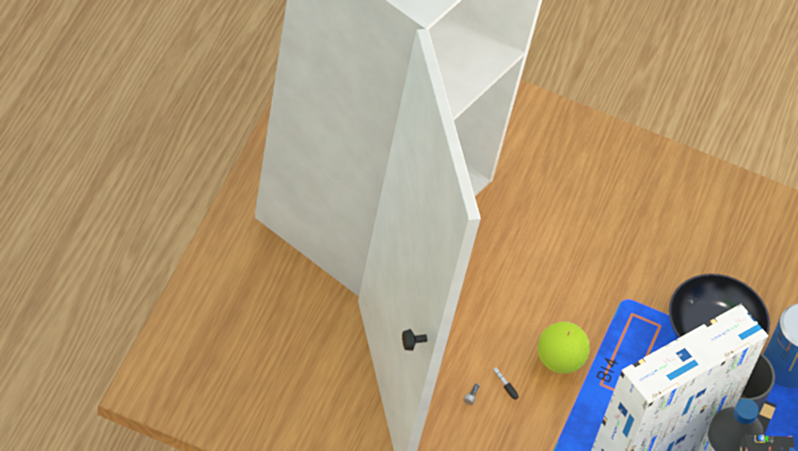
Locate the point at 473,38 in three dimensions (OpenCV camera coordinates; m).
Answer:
(0.099, -0.248, 3.484)

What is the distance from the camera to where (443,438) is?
11.410 feet

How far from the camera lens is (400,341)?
335.2 cm

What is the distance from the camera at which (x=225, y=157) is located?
463.7 centimetres

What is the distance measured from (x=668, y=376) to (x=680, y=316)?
0.393m

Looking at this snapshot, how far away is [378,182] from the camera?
337.7cm

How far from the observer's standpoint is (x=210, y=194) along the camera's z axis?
4.588 meters

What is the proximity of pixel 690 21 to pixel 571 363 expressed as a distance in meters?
1.583

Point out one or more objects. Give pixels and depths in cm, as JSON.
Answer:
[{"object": "plug", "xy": [506, 384], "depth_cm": 352.6}]

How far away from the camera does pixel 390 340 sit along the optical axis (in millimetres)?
3410

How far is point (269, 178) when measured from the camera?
11.648 feet

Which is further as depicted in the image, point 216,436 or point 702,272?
point 702,272

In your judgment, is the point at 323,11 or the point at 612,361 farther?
the point at 612,361

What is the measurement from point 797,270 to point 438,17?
845mm

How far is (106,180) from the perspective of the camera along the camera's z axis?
15.010 feet

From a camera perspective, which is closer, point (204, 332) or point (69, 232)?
point (204, 332)

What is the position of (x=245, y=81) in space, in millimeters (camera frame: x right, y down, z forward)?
(-277, -260, 4739)

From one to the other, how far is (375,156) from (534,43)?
1578 millimetres
